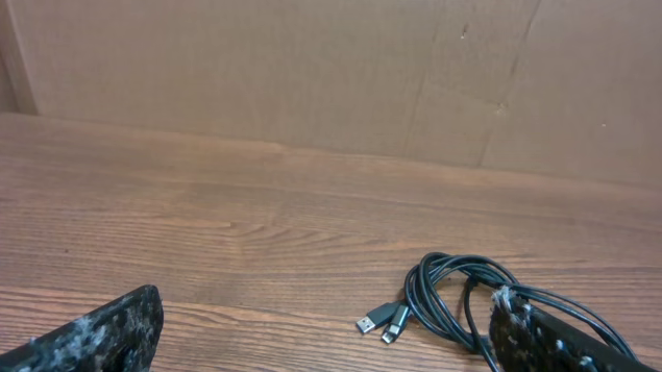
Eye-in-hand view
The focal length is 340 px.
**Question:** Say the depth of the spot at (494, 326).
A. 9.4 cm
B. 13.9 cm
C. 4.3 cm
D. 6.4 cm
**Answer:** A.

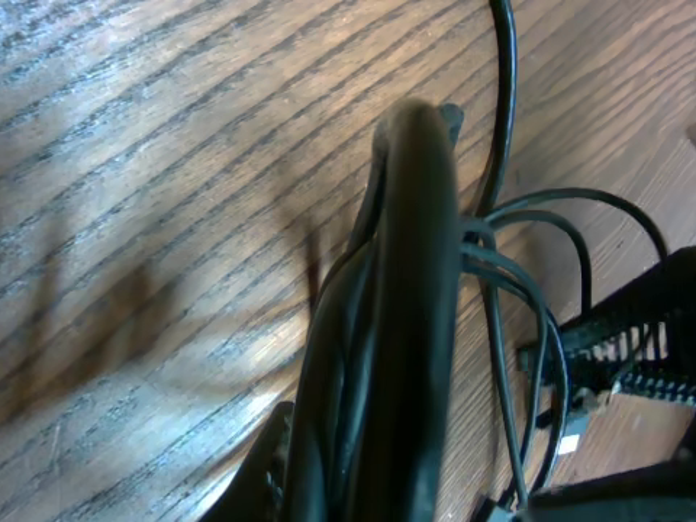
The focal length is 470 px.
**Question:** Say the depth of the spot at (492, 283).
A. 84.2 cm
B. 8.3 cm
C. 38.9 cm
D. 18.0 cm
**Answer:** D.

